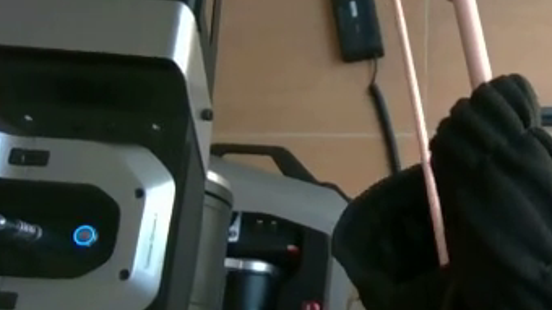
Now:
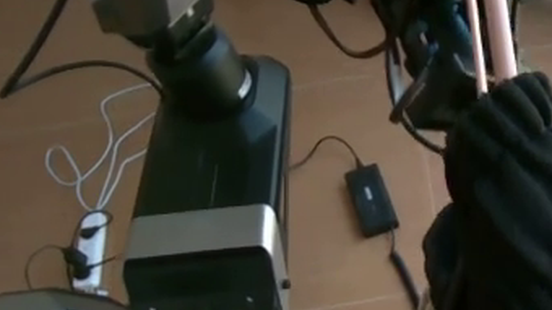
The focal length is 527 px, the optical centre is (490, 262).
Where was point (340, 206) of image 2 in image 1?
[319, 18]
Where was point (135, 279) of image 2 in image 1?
[2, 74]
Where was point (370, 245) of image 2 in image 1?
[349, 72]
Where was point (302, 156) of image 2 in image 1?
out of view
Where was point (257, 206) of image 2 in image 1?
[169, 4]
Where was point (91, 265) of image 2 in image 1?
hidden
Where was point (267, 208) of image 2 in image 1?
[183, 9]
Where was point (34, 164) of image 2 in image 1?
out of view
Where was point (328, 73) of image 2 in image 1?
out of view
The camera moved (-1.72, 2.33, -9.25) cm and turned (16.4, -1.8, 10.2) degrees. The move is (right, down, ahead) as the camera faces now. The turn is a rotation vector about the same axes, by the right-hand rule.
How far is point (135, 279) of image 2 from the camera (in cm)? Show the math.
Match in image 1: (2, 74)
Lens distortion: too large to triangulate
Estimated depth ≈ 50.9 cm
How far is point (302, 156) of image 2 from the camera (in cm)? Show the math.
Match in image 1: out of view, so can't triangulate
Estimated depth ≈ 157.9 cm
